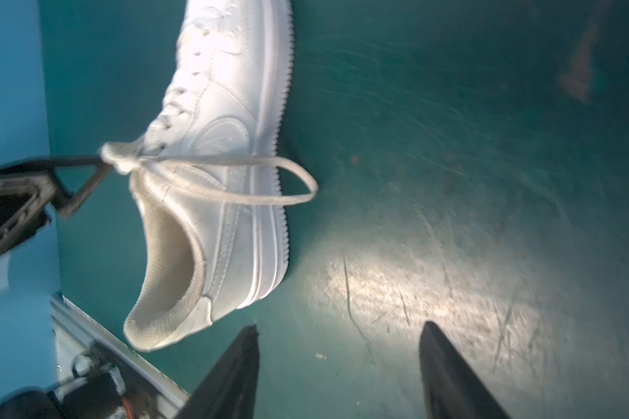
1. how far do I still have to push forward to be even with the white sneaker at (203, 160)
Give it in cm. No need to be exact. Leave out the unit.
11
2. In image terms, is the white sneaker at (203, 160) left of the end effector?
Yes.
